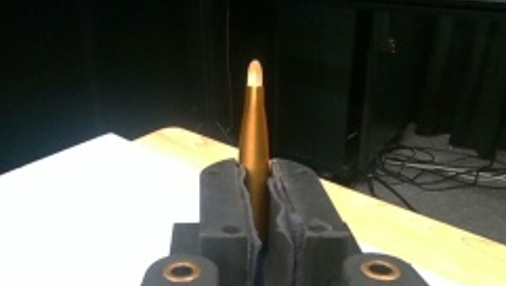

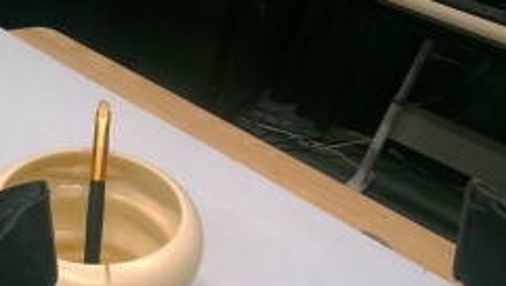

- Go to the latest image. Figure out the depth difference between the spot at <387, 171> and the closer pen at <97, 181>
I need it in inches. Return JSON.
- {"answer_in": 76.3}
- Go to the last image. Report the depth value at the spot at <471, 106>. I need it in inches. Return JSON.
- {"answer_in": 71.5}
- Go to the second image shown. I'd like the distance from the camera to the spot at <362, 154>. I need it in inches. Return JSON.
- {"answer_in": 86.3}
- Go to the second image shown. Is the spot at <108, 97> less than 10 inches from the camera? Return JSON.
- {"answer": false}
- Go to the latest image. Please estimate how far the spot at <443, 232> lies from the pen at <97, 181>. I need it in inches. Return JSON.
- {"answer_in": 72.9}
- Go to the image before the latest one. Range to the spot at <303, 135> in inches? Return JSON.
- {"answer_in": 66.5}
